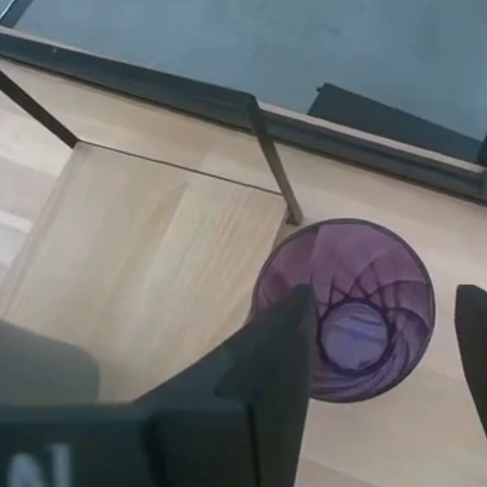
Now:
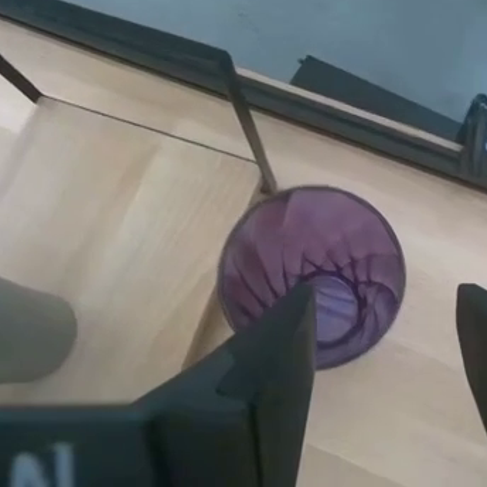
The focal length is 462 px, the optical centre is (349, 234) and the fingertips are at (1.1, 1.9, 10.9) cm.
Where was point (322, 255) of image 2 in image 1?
[350, 283]
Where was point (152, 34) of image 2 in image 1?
[182, 82]
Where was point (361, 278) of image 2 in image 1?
[390, 304]
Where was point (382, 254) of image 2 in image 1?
[410, 280]
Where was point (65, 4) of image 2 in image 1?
[101, 60]
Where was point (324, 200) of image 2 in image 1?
[351, 232]
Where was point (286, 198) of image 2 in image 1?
[314, 233]
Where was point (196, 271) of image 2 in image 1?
[225, 306]
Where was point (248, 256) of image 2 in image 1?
[277, 287]
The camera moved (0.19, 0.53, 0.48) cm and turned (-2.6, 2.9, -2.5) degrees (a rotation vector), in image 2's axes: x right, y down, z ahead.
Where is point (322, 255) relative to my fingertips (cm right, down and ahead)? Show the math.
Match in image 1: (350, 283)
Lens distortion: small
Without the rotation = (350, 283) rotated by (2.6, -2.9, 2.5) degrees = (325, 261)
Parallax in y = 261 - 255 = 6 px, too small to triangulate
Estimated depth ~ 23.6 cm
Right of the camera = (x - centre x) * depth / focal length = (322 - 349) * 23.6 / 462 = -1.4 cm
Down from the camera = (y - centre y) * depth / focal length = (255 - 234) * 23.6 / 462 = 1.1 cm
From the fingertips = (right, down, depth) - fingertips = (-1.4, 1.1, 23.6) - (1.1, 1.9, 10.9) = (-2.5, -0.8, 12.7) cm
Is that point where the fingertips would close? no
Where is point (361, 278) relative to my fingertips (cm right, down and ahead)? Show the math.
Match in image 1: (390, 304)
Lens distortion: small
Without the rotation = (390, 304) rotated by (2.6, -2.9, 2.5) degrees = (364, 284)
Parallax in y = 284 - 278 = 6 px, too small to triangulate
Estimated depth ~ 23.5 cm
Right of the camera = (x - centre x) * depth / focal length = (361 - 349) * 23.5 / 462 = 0.6 cm
Down from the camera = (y - centre y) * depth / focal length = (278 - 234) * 23.5 / 462 = 2.2 cm
From the fingertips = (right, down, depth) - fingertips = (0.6, 2.2, 23.5) - (1.1, 1.9, 10.9) = (-0.5, 0.3, 12.6) cm
Is that point where the fingertips would close? no
